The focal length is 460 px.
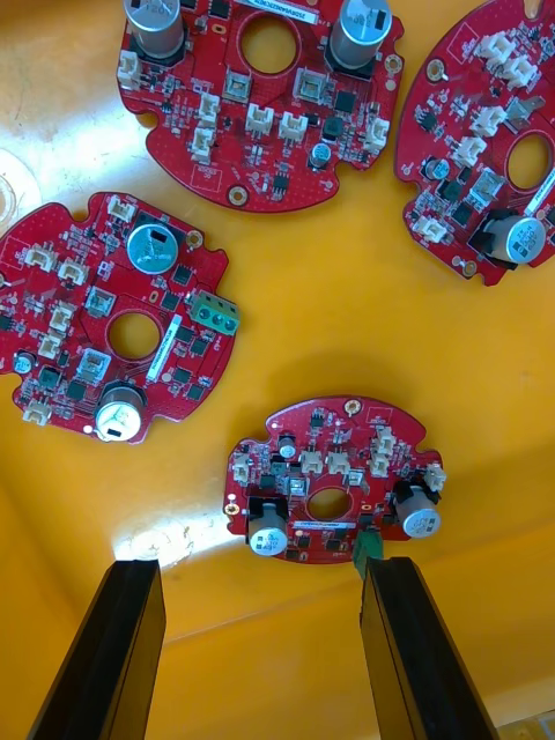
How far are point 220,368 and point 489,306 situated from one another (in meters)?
0.113

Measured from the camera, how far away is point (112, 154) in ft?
0.519

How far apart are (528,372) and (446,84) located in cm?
12.1

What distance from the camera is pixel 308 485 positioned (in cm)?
19.0

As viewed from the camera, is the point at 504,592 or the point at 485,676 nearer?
the point at 485,676

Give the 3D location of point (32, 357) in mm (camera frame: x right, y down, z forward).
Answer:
(-84, 0, 162)

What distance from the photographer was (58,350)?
0.164 m

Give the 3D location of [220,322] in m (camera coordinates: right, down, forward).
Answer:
(-0.016, -0.013, 0.162)

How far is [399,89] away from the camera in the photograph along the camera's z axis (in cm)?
15.7

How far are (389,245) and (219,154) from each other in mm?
72

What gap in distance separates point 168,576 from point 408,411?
134 millimetres

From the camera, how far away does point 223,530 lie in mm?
206

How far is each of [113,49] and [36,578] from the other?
211mm

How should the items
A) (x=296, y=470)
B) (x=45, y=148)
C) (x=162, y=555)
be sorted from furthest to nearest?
(x=162, y=555) → (x=296, y=470) → (x=45, y=148)

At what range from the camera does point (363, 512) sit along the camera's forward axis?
20.0 cm

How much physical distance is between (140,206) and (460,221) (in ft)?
0.376

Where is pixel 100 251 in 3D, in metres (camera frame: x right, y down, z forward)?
(-0.058, -0.037, 0.157)

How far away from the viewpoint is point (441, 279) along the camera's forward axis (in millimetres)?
180

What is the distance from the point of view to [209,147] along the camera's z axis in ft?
0.471

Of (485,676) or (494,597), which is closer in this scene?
(485,676)

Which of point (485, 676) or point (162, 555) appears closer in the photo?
point (485, 676)

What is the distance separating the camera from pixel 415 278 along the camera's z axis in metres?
0.179

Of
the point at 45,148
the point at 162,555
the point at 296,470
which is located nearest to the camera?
the point at 45,148
